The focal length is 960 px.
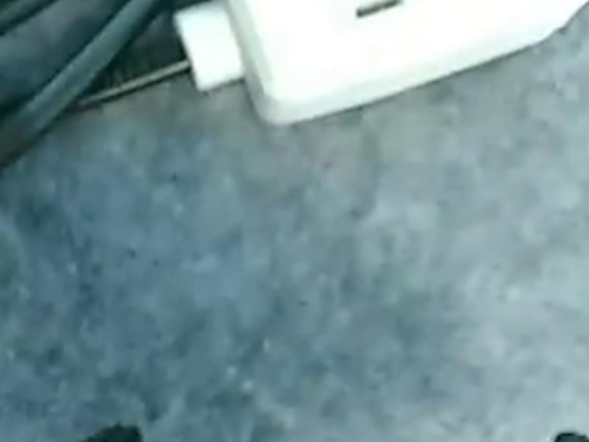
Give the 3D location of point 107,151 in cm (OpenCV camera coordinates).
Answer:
(-2.9, -1.1, 14.5)

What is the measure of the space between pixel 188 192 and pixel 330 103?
26mm

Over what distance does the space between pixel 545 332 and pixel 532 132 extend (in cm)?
3.2

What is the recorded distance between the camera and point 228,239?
0.479ft

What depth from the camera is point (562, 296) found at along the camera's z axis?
0.506 feet

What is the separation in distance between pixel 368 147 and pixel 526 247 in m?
0.029

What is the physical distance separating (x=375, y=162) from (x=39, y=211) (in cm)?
5.3

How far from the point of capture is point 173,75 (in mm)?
144

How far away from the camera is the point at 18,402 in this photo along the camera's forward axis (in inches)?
5.35

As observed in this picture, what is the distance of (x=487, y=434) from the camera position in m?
0.148

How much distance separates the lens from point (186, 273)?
0.472 feet

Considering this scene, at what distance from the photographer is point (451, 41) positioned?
0.444 ft

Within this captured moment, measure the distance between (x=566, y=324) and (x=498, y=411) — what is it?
0.018 metres

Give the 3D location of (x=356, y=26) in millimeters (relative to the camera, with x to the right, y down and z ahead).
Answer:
(8, -27, 134)

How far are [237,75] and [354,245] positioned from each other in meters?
0.032

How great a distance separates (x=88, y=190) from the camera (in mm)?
143

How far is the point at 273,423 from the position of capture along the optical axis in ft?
0.467

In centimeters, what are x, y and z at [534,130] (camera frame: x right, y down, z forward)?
(3.8, -1.4, 15.8)
